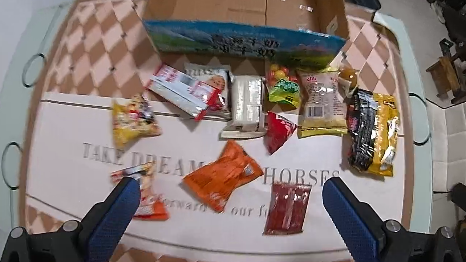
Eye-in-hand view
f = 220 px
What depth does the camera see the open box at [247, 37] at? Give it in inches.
about 13.9 inches
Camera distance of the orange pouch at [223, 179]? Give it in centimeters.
about 33.5 centimeters
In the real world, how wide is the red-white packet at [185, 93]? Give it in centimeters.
about 5.8 centimeters
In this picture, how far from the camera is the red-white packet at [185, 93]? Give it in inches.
about 14.8 inches
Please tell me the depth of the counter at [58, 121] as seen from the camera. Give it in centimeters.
about 38.1 centimeters
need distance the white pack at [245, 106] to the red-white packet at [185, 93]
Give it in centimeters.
about 10.4 centimeters
